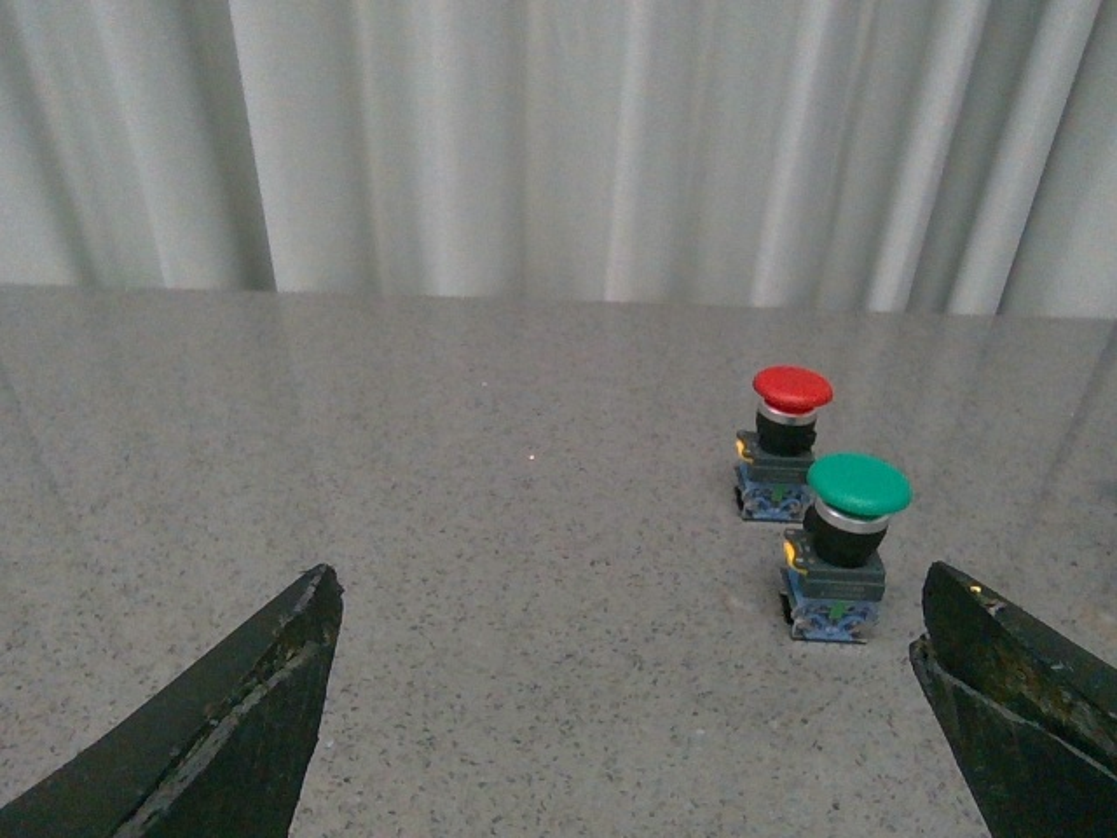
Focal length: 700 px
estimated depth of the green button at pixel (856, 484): 0.264 m.
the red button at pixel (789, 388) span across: 0.036 m.
